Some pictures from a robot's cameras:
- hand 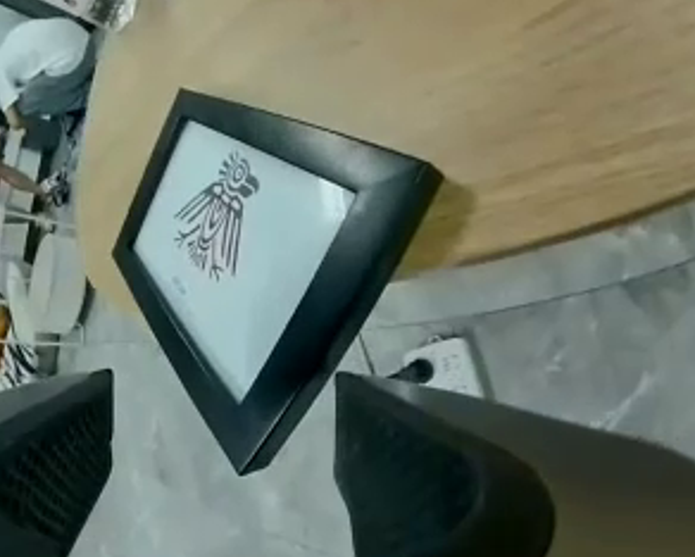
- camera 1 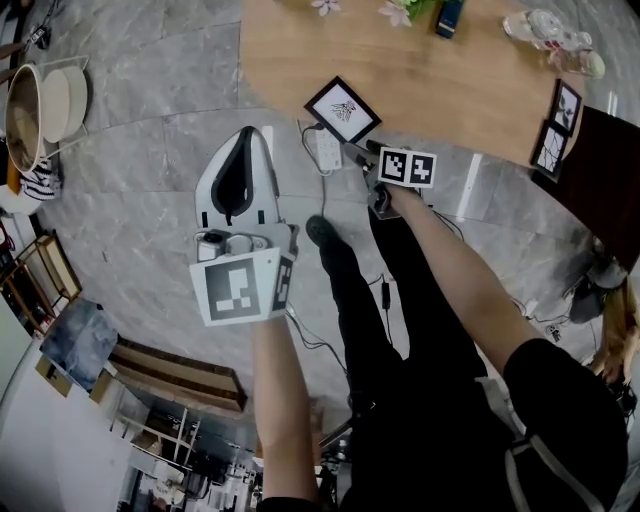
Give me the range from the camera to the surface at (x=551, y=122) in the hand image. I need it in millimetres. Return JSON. {"result_mm": 98}
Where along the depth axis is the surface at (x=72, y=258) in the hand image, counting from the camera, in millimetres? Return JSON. {"result_mm": 1161}
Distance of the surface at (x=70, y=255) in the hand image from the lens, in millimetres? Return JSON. {"result_mm": 1155}
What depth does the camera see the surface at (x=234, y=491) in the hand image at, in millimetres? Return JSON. {"result_mm": 739}
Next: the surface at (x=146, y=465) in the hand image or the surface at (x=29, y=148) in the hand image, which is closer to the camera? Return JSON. {"result": "surface at (x=146, y=465) in the hand image"}
